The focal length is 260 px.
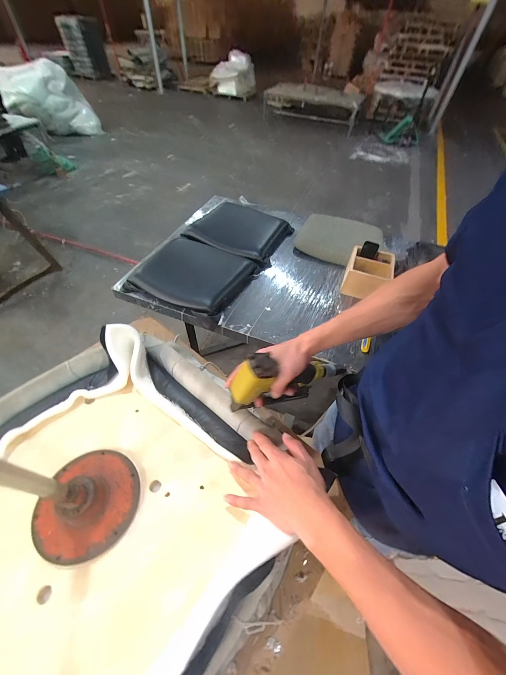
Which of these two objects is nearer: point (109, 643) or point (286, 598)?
point (109, 643)

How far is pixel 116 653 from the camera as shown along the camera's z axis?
306 mm

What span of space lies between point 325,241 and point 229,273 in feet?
1.752

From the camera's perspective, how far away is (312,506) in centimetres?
31.9

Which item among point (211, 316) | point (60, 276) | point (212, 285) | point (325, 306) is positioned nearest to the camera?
point (211, 316)

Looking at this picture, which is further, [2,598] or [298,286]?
[298,286]

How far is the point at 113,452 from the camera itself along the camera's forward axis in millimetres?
444

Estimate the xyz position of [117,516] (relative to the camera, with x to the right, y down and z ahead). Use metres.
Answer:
(-0.199, 0.264, 0.381)

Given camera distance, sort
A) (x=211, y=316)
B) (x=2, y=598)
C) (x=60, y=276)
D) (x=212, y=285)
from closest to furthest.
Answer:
(x=2, y=598)
(x=211, y=316)
(x=212, y=285)
(x=60, y=276)

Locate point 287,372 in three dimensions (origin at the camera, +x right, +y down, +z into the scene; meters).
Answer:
(0.056, 0.056, 0.417)

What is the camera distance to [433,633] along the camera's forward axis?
216mm

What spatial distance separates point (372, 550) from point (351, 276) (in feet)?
3.461

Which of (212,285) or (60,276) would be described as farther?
(60,276)

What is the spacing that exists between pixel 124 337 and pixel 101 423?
0.164 m

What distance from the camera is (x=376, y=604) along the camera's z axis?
0.798 feet

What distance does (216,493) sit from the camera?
41.6cm

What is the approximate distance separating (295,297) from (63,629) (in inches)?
45.60

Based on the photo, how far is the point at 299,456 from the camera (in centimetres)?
38.1

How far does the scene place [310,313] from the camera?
1164 millimetres

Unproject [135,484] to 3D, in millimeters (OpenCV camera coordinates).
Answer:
(-186, 234, 412)

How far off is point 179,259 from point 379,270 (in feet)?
3.184

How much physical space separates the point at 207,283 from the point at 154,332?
2.463 feet

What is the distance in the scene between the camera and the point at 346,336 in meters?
0.422
